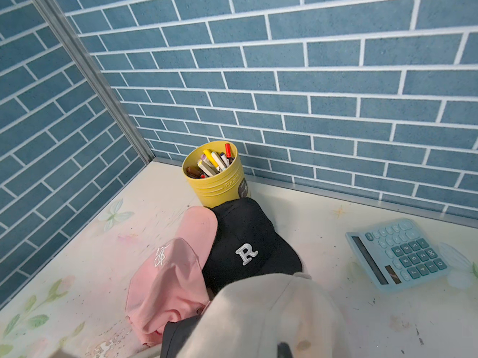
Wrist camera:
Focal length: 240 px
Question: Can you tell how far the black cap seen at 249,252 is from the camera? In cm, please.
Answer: 45 cm.

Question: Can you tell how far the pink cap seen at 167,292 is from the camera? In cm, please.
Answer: 41 cm.

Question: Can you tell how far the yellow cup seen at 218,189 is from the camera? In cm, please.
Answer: 48 cm.

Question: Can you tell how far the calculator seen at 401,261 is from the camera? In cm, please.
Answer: 43 cm.

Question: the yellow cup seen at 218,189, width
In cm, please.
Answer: 11 cm.

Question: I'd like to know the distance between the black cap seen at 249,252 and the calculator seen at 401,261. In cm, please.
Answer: 27 cm.

